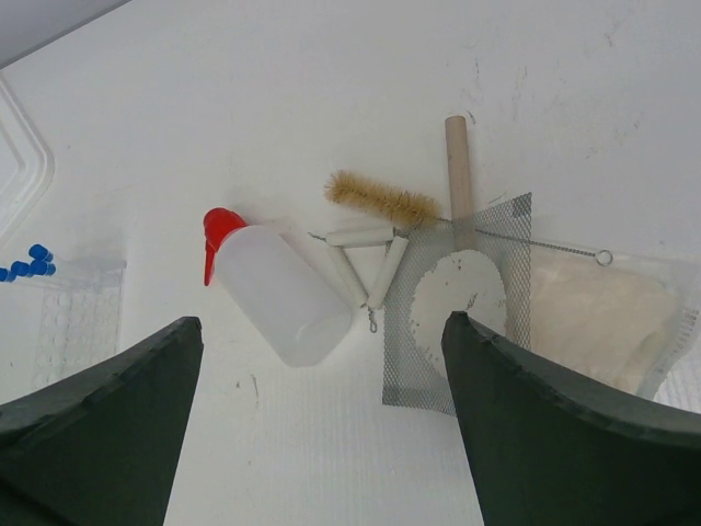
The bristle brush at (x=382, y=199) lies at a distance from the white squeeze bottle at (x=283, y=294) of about 10.3 cm.
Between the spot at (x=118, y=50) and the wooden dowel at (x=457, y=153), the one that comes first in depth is the wooden dowel at (x=457, y=153).
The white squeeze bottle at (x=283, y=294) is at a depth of 32.7 cm.
